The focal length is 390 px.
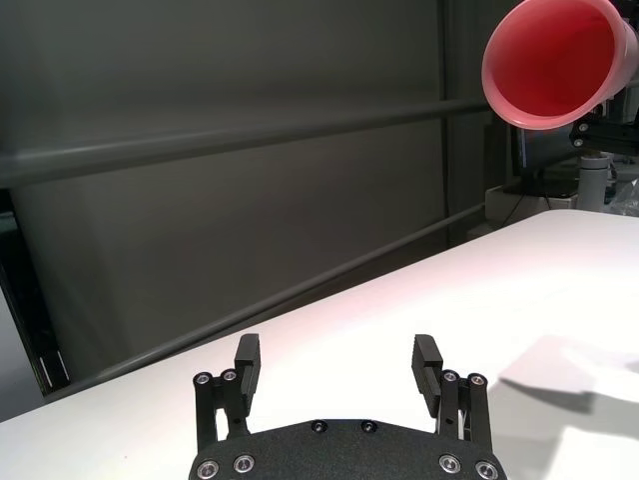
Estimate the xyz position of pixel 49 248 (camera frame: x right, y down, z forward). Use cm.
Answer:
(-50.5, 1.7, 73.4)

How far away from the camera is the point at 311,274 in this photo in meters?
1.165

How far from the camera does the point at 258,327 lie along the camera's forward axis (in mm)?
497

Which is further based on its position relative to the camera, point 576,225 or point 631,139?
point 576,225

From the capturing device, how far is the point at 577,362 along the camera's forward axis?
36.4 centimetres

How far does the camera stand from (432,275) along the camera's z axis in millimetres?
588

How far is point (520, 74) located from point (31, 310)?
0.872m

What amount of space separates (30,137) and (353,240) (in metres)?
0.868

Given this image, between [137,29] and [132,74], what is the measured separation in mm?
88

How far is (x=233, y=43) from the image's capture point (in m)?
0.898

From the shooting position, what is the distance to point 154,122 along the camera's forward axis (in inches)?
32.13

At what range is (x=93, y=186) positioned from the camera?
753mm

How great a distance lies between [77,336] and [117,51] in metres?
0.570

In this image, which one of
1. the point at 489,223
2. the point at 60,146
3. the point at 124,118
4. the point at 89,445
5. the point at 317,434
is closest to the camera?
the point at 317,434

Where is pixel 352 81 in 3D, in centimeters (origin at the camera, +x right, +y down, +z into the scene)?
(10.8, -46.4, 114.9)

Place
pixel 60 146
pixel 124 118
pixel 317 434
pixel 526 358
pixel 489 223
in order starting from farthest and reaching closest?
pixel 489 223 > pixel 124 118 > pixel 60 146 > pixel 526 358 > pixel 317 434

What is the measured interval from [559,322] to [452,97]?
48.94 inches

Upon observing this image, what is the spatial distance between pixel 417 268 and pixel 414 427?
0.334 metres

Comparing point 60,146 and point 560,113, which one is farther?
point 60,146

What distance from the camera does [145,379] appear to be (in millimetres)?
411

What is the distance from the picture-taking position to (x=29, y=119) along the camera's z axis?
68.4 cm

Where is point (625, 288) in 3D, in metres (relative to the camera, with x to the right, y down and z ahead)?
(0.389, 0.062, 0.487)

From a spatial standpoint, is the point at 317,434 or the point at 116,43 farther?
the point at 116,43
